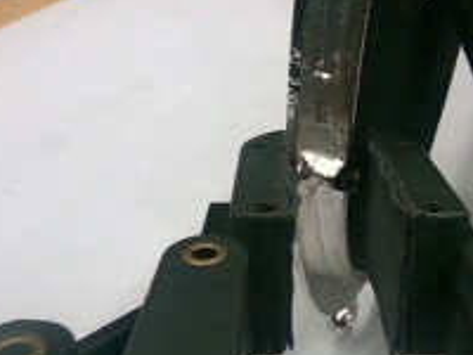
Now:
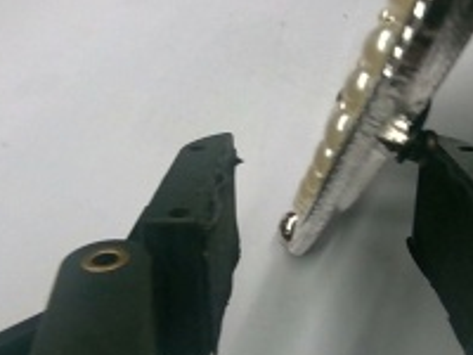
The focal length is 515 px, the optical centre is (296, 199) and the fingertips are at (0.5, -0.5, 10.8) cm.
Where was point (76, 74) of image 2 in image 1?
[83, 140]
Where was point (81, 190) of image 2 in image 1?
[82, 244]
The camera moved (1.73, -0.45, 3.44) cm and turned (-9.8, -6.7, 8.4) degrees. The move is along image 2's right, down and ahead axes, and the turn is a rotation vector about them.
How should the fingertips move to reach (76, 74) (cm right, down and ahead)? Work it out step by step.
Match in image 1: (83, 140)
Lens distortion: small
With the camera's turn undone = (83, 140) rotated by (9.8, 6.7, -8.4) degrees = (133, 80)
Shift in x = 133 - 76 = 57 px
Pixels from centre = 133 - 296 = -163 px
Depth = (focal length × move right - pixels from centre × move ahead) / shift = (515 × 1.73 - (-163) × 3.44) / 57 = (890.95 - (-560.72)) / 57 = 1451.67 / 57 = 25.5 cm
Right of the camera = (x - centre x) × depth / focal length = (76 - 296) × 25.5 / 515 = -10.9 cm
Down from the camera = (y - centre y) × depth / focal length = (74 - 199) × 25.5 / 515 = -6.2 cm
From the fingertips = (right, down, depth) - fingertips = (-10.9, -6.2, 25.5) - (0.5, -0.5, 10.8) = (-11.4, -5.7, 14.7) cm
Would closing now pinch that exact spot? no
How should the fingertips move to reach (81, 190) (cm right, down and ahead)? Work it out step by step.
Match in image 1: (82, 244)
Lens distortion: small
With the camera's turn undone = (82, 244) rotated by (9.8, 6.7, -8.4) degrees = (152, 181)
Shift in x = 152 - 81 = 71 px
Pixels from centre = 152 - 296 = -144 px
Depth = (focal length × move right - pixels from centre × move ahead) / shift = (515 × 1.73 - (-144) × 3.44) / 71 = (890.95 - (-495.36)) / 71 = 1386.31 / 71 = 19.5 cm
Right of the camera = (x - centre x) × depth / focal length = (81 - 296) × 19.5 / 515 = -8.1 cm
Down from the camera = (y - centre y) × depth / focal length = (190 - 199) × 19.5 / 515 = -0.3 cm
From the fingertips = (right, down, depth) - fingertips = (-8.1, -0.3, 19.5) - (0.5, -0.5, 10.8) = (-8.6, 0.2, 8.7) cm
Would closing now pinch that exact spot? no
